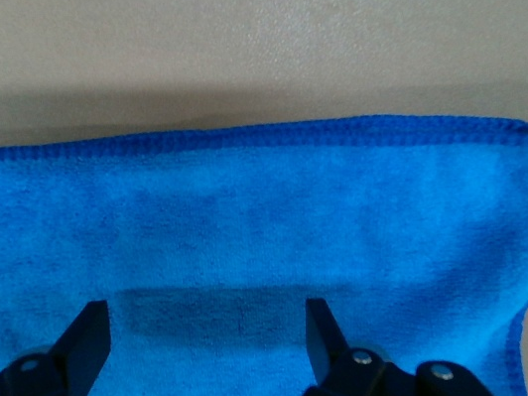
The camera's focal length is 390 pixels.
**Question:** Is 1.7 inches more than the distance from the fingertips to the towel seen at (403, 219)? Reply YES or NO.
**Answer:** NO.

